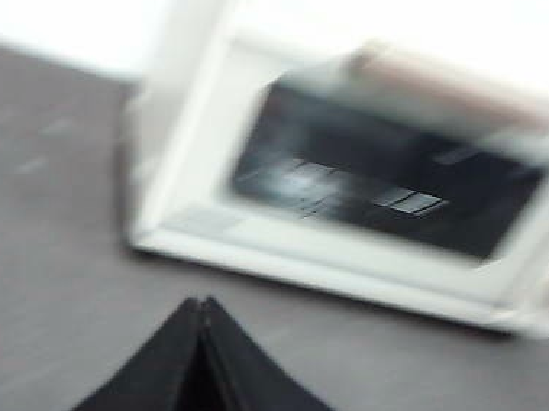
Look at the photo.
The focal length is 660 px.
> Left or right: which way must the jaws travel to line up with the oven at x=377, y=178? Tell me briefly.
Should be right.
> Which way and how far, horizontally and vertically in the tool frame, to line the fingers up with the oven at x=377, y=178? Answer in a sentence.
Move 11.8 centimeters right and 7.8 centimeters down.
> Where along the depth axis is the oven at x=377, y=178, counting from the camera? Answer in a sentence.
It's 43.8 centimeters away.
